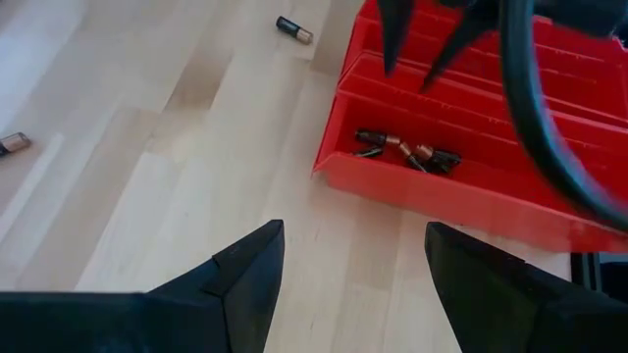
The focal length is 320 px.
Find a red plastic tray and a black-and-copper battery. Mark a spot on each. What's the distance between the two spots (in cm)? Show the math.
Red plastic tray: at (494, 196), depth ≈ 24.2 cm
Black-and-copper battery: at (288, 27), depth ≈ 39.8 cm
Offset in the image plane ≈ 26.6 cm
Depth offset = 39.8 - 24.2 = 15.6 cm
Total distance = sqrt(offset in the image plane^2 + depth offset^2) = sqrt(26.6^2 + 15.6^2) = 30.8 cm
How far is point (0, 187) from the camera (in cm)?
30.6
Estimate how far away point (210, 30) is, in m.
0.40
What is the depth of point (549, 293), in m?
0.06
